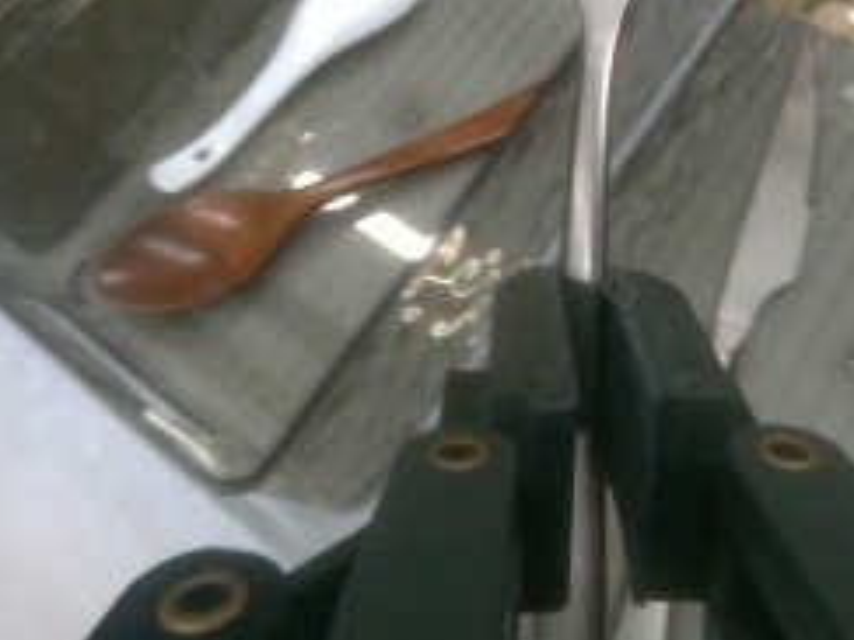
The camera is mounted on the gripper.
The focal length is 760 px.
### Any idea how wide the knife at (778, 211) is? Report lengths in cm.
around 2.0 centimeters

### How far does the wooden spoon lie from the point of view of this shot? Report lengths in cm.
around 25.9 centimeters

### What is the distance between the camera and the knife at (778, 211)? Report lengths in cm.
around 25.4 centimeters

